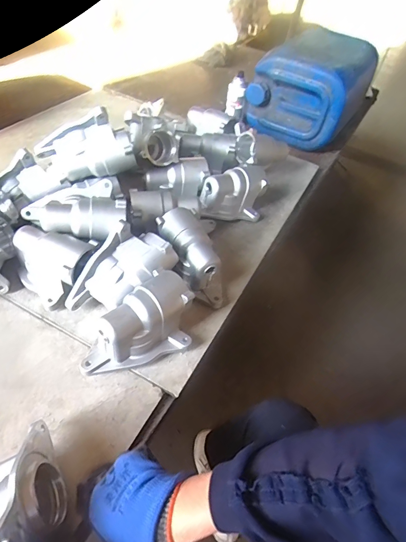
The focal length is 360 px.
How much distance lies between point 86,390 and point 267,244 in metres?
0.457

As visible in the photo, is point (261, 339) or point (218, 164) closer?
point (218, 164)

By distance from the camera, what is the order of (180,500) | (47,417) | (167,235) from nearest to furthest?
(180,500), (47,417), (167,235)

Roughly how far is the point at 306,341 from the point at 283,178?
51.6 centimetres

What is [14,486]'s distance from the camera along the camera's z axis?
0.356m

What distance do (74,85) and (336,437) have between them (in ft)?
4.267

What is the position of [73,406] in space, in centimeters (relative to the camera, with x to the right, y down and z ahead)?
(-18.1, 18.9, 50.7)

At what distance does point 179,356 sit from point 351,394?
714 mm

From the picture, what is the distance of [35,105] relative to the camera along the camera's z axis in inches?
44.17

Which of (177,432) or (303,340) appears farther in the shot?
(303,340)

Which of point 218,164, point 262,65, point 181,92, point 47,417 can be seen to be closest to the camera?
point 47,417

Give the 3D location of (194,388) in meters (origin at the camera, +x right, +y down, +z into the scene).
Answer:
(-0.023, 0.320, 0.995)

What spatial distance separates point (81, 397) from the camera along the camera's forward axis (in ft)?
1.693

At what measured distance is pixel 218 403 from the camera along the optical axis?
101.2cm

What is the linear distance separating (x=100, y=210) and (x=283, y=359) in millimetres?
784

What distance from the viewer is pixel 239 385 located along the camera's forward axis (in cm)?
107.2

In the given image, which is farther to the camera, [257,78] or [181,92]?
[181,92]

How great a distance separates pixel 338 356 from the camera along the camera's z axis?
1093 millimetres

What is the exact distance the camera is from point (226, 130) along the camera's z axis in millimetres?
924

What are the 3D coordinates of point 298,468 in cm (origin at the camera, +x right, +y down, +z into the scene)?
(8.3, 17.0, 31.4)

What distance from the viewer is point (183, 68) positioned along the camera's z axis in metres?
1.319

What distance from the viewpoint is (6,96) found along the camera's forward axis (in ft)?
3.607

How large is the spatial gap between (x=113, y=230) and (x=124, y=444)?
0.310 m
